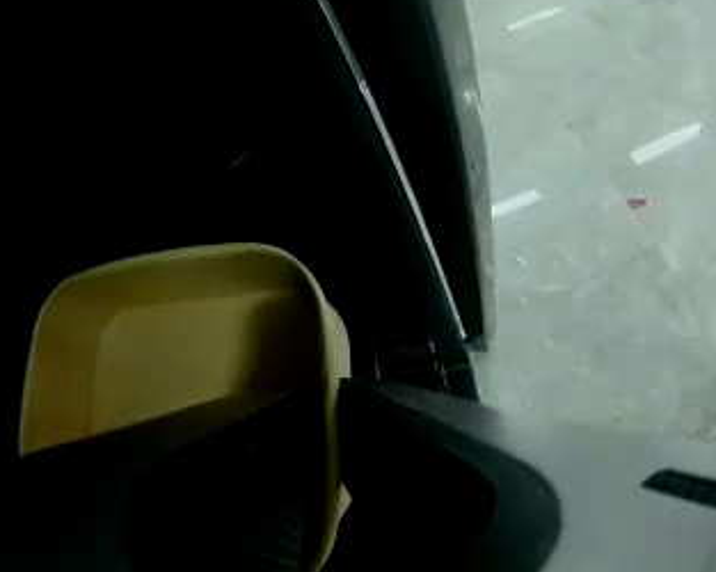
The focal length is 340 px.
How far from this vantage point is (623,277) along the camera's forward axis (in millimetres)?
653

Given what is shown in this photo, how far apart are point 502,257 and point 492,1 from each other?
3.747 feet

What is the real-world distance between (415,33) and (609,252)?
2.539ft

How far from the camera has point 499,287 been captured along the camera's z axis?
29.34 inches

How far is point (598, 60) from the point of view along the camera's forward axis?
2.718ft

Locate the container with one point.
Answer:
[165,351]

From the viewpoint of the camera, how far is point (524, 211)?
0.774 m

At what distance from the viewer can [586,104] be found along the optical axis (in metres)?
0.800

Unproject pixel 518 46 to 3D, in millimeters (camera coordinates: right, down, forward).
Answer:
(569, -781, 950)

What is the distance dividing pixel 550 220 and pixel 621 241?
0.165 meters

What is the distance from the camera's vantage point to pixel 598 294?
664mm

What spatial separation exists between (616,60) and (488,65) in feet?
1.369

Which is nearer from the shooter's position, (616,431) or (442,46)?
(442,46)

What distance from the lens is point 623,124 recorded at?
2.446ft

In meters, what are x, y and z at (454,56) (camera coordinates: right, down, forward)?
(0.044, -0.098, 0.127)

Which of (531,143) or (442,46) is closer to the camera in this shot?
(442,46)

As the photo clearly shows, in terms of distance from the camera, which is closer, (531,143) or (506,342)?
(506,342)

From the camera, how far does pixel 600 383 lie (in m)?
0.614
